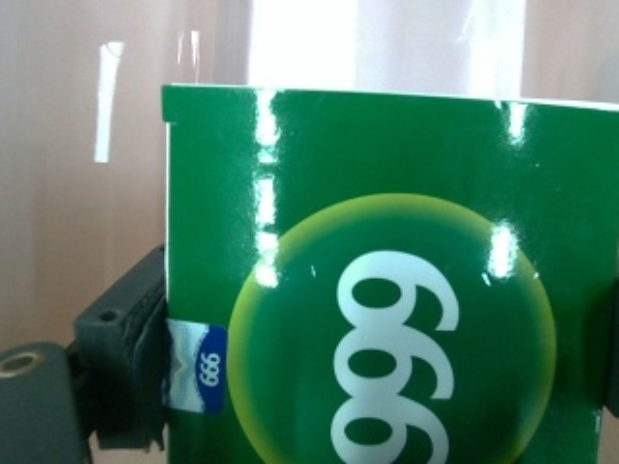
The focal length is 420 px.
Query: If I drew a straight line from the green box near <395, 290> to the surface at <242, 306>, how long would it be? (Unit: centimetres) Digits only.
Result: 2.7
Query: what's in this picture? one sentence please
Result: a shiny green box with a yellow-green ring and white numbers on it sits between the dark jaws of a gripper.
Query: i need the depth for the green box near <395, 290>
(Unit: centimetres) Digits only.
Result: 7.1
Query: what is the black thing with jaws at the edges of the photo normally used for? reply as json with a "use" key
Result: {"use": "gripping and holding objects"}
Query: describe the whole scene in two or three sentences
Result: a glossy green box with large white digits inside a yellow-green circle fills much of the view, with a small blue and white label on its left side. dark gripper parts are visible at the left and right edges. behind it is a shiny, pale pinkish-beige surface with bright light reflections.
